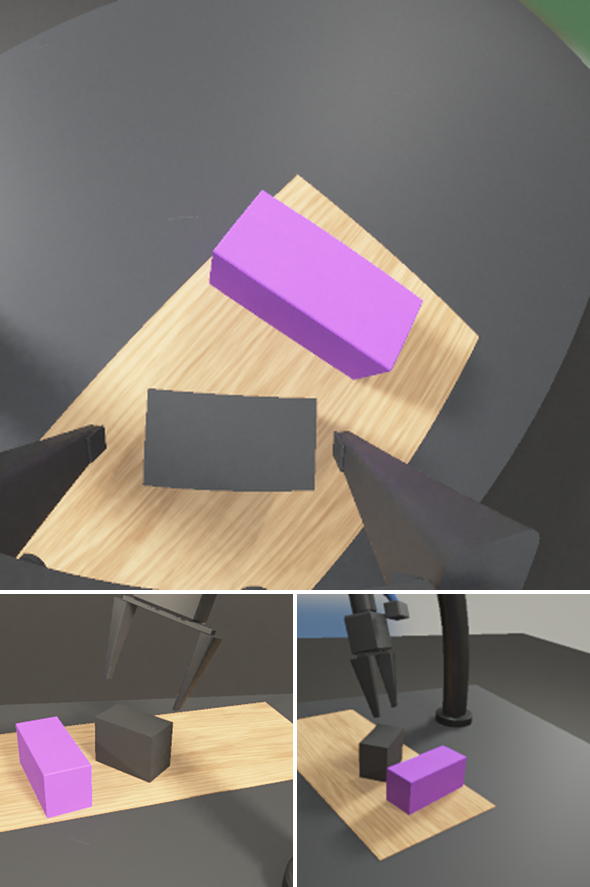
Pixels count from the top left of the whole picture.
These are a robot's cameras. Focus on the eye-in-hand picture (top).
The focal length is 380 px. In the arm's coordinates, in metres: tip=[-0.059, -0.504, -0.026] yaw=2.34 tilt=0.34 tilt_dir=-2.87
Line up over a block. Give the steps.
Block: pixel (230, 442)
Where the gripper would land: (211, 437)
Gap right in the picture ≈ 0.010 m
Gap up in the picture ≈ -0.003 m
Picture right, in the arm's axes = (cos(yaw), sin(yaw)) = (cos(2.34), sin(2.34)) = (-0.696, 0.718)
Picture up, in the arm's axes = (-sin(yaw), cos(yaw)) = (-0.718, -0.696)
Move = gap right * picture right + gap up * picture up = 0.010 * (-0.696, 0.718) + (-0.003) * (-0.718, -0.696) = (-0.005, 0.009) m
Target = tip + move = (-0.059, -0.504) + (-0.005, 0.009) = (-0.064, -0.495) m
Length of the move = sqrt((-0.005)^2 + 0.009^2) = 0.010 m
Lined up before moving (within 0.02 m)? 0.010 < 0.02, so yes
